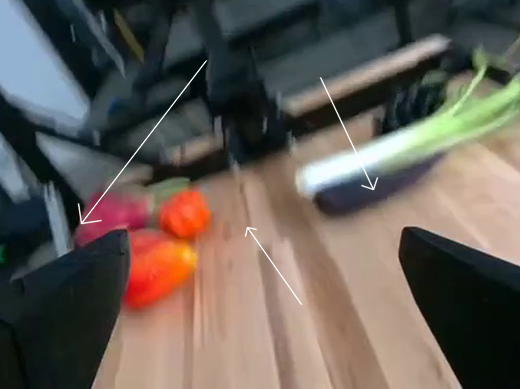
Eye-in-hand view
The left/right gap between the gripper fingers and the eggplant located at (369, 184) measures 0.15 m to the right.
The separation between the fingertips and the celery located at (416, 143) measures 0.44 m.
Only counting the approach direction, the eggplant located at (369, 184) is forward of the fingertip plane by 0.34 m.
